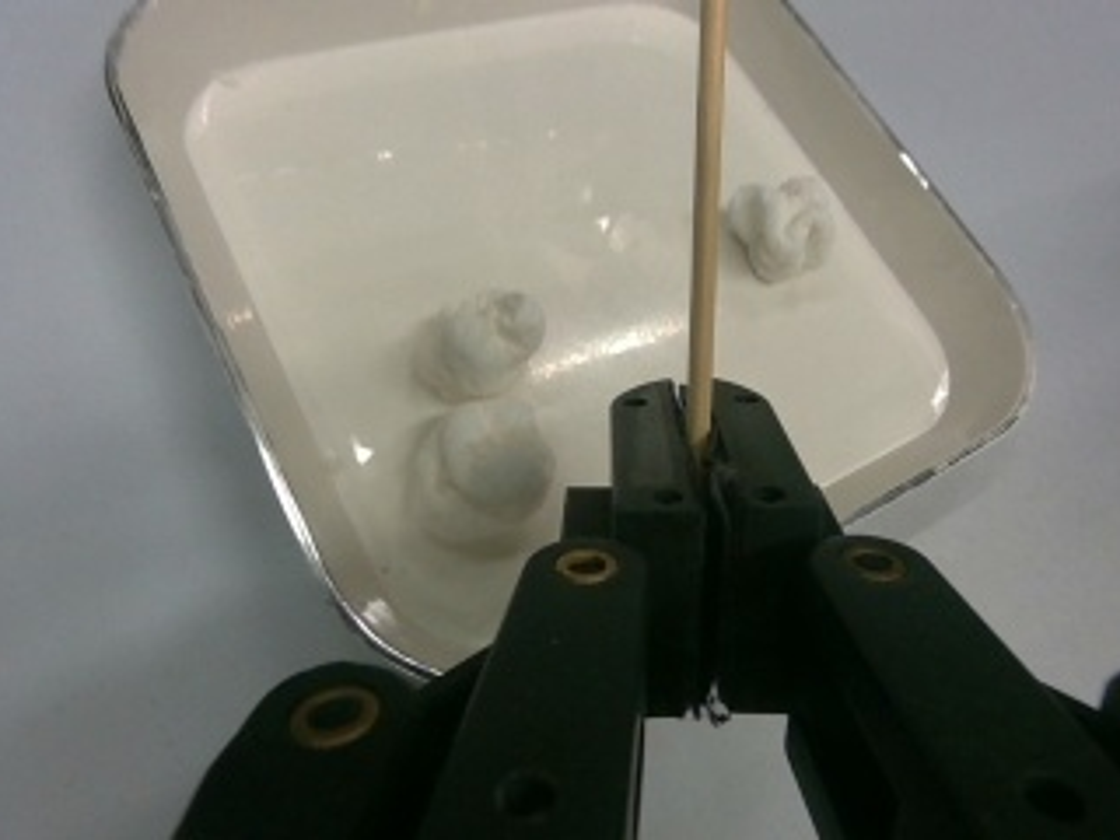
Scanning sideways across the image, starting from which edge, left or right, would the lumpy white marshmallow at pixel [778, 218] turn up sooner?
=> right
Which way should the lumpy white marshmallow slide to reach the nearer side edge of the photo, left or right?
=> right
